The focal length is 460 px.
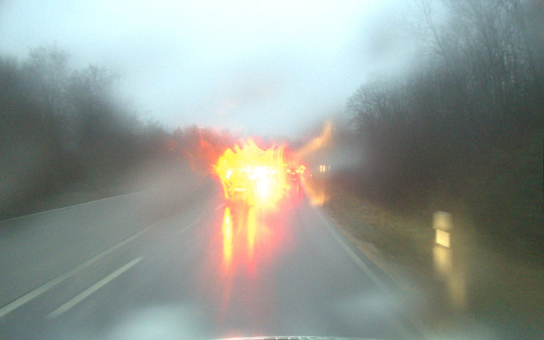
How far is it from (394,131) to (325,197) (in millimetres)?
6994

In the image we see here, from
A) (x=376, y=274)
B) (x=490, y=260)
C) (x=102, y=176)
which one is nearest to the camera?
(x=376, y=274)

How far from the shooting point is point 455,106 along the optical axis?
21699mm

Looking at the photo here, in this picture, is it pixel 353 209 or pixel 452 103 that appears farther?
pixel 452 103

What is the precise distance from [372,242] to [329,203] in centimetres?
1095

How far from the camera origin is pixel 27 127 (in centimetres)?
2682

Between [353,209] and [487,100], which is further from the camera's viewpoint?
[487,100]

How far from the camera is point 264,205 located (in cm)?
2103

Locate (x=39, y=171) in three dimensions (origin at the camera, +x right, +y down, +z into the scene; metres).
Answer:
(-12.86, 0.22, 24.83)

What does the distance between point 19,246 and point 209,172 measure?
48.8 m

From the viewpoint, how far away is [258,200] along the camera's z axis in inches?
827

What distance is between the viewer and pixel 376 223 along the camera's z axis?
1291 centimetres

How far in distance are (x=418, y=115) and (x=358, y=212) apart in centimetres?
813

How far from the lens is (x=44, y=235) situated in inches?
394

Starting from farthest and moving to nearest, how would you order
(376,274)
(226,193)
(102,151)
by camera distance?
(102,151), (226,193), (376,274)

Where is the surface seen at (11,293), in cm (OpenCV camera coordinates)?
(-324, 147, 559)

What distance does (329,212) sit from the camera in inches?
671

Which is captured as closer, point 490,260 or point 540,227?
point 490,260

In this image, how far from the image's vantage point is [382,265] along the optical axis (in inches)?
311

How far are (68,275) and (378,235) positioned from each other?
22.8ft

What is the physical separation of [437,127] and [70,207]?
1693 centimetres

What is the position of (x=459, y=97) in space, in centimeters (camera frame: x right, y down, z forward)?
(856, -310, 2144)

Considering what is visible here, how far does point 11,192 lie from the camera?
24.0 metres
